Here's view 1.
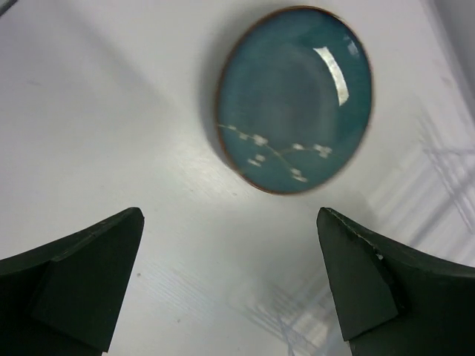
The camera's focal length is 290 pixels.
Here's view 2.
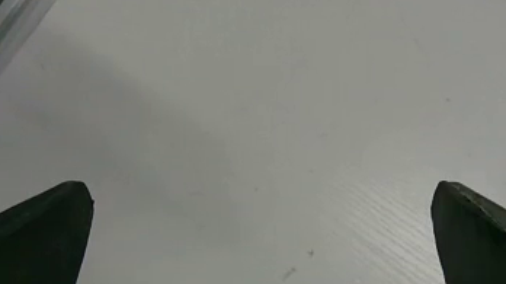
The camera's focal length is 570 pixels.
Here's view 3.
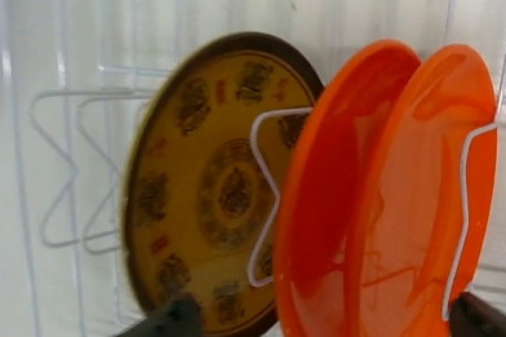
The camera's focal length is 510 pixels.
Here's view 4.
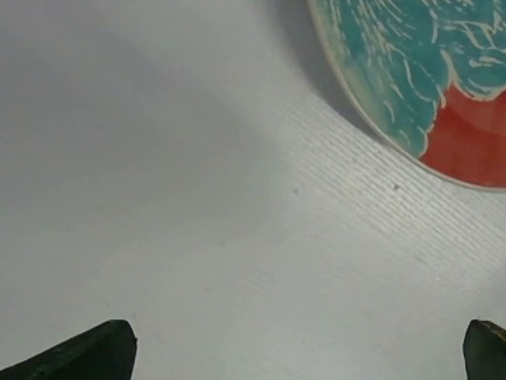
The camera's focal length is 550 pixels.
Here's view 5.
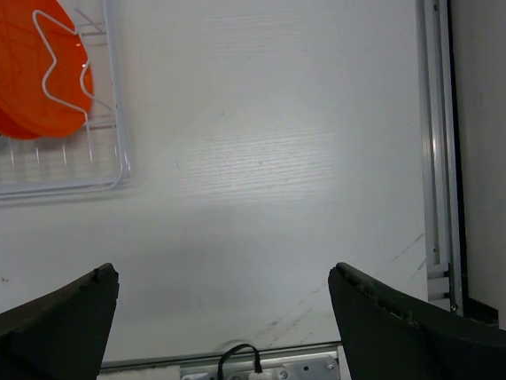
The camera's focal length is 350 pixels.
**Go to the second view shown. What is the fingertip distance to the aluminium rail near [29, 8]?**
348 mm

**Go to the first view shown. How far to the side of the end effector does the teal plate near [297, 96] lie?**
74 mm right

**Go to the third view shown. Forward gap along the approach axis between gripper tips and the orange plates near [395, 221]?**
42 mm

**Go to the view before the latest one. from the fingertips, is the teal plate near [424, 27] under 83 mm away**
no

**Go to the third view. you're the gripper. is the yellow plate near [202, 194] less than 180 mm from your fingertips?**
yes

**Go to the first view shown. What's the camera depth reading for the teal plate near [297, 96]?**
343 mm

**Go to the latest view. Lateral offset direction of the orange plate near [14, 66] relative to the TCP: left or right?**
left

